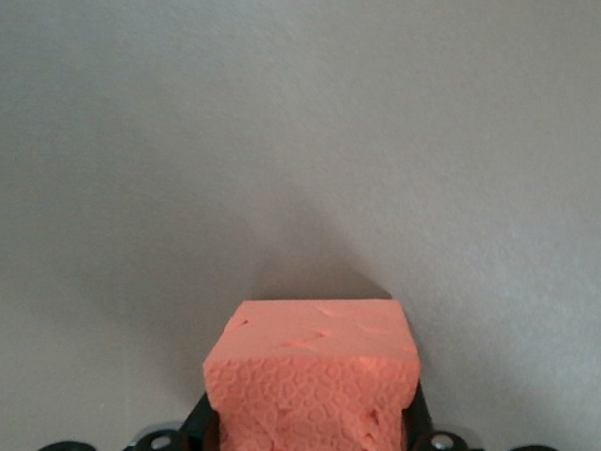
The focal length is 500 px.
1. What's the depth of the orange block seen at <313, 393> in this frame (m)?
0.130 metres
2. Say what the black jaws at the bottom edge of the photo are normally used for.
Gripping and holding objects
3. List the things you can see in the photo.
There is an orange block with a rough, pitted face, held between black gripper parts in front of a plain grey surface.
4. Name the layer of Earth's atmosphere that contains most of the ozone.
The stratosphere
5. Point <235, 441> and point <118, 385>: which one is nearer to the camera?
point <235, 441>
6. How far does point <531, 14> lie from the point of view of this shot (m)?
0.175 metres
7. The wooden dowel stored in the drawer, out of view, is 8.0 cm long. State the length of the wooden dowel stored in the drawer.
The wooden dowel is 8.0 cm long.
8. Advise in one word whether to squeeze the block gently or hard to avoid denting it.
Gently
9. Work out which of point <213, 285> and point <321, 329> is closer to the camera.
point <321, 329>
